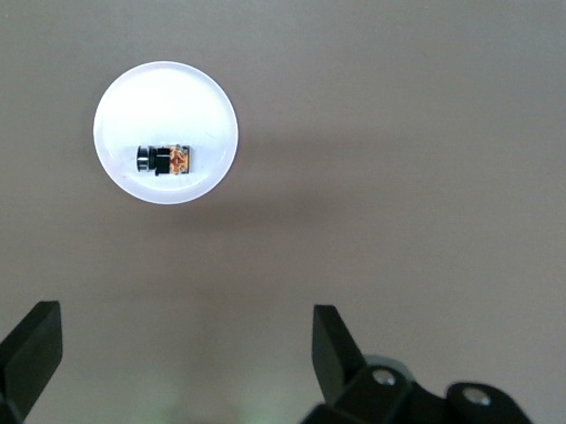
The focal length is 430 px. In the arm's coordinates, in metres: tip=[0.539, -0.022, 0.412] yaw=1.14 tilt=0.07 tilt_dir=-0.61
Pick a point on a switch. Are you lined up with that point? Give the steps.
Switch: pixel (163, 160)
Spot straight below the gripper: (211, 147)
Gap right in the image ≈ -0.060 m
Gap up in the image ≈ -0.012 m
Image right, in the arm's axes = (cos(yaw), sin(yaw)) = (cos(1.14), sin(1.14)) = (0.418, 0.909)
Image up, in the arm's axes = (-sin(yaw), cos(yaw)) = (-0.909, 0.418)
Move = gap right * image right + gap up * image up = -0.060 * (0.418, 0.909) + (-0.012) * (-0.909, 0.418) = (-0.014, -0.060) m
Goal = tip + move = (0.539, -0.022) + (-0.014, -0.060) = (0.525, -0.082) m
Distance to move = sqrt((-0.014)^2 + (-0.060)^2) = 0.062 m
Lined up (within 0.02 m)? 0.062 >= 0.02, so no
